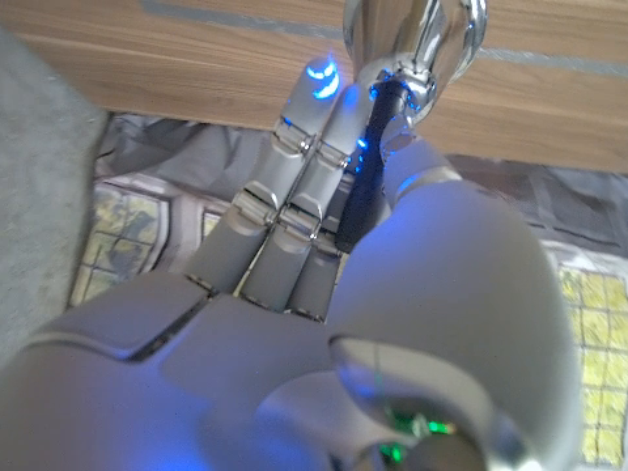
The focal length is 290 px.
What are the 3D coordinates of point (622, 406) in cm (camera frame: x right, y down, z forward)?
(60.1, 30.8, 52.7)

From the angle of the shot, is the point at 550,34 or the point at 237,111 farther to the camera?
the point at 237,111

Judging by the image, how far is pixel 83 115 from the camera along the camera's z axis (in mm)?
583

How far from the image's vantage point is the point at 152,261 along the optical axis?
539 mm

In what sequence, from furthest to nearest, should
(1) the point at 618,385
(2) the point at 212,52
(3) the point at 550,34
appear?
(1) the point at 618,385 → (2) the point at 212,52 → (3) the point at 550,34

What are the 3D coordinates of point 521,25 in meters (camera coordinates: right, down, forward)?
(0.245, -0.228, 0.338)

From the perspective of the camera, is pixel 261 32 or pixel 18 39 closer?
pixel 261 32

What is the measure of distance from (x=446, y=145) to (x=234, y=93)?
43.0 cm

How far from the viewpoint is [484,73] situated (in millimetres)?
412

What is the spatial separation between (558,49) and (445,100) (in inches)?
5.79

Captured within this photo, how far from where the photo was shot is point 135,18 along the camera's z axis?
39.5 centimetres

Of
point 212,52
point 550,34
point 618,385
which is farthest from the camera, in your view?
point 618,385

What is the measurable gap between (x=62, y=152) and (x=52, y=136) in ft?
0.09

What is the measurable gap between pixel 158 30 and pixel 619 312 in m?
0.92

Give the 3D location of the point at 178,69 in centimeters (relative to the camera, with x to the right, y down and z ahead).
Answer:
(-21.1, -23.9, 47.6)

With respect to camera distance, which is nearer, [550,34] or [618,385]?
[550,34]

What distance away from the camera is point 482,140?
0.57 m

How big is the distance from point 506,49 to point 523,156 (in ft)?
1.08

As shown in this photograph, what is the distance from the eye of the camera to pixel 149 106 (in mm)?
584

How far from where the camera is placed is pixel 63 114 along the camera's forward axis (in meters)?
0.54

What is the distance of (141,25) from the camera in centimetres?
40.4

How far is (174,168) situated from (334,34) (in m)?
0.36

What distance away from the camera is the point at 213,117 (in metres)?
0.59
